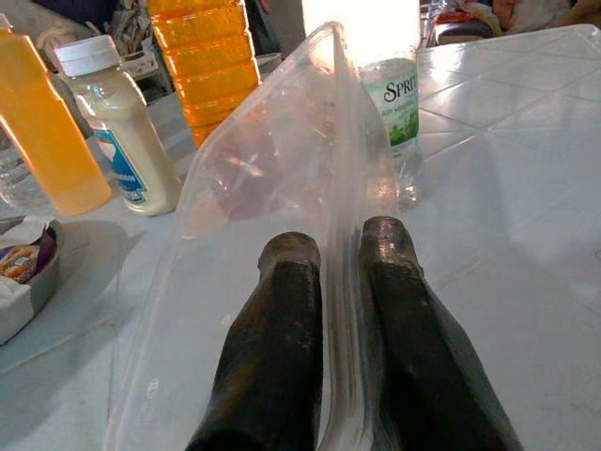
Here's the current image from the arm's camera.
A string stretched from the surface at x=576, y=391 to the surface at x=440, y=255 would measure 0.082 m.
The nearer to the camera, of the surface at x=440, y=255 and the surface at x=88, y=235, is the surface at x=440, y=255.
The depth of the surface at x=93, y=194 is 0.355 m.
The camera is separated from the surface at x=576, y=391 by 0.129 m.
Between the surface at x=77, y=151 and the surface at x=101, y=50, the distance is 0.116 m.
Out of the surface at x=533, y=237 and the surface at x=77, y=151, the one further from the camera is the surface at x=77, y=151.
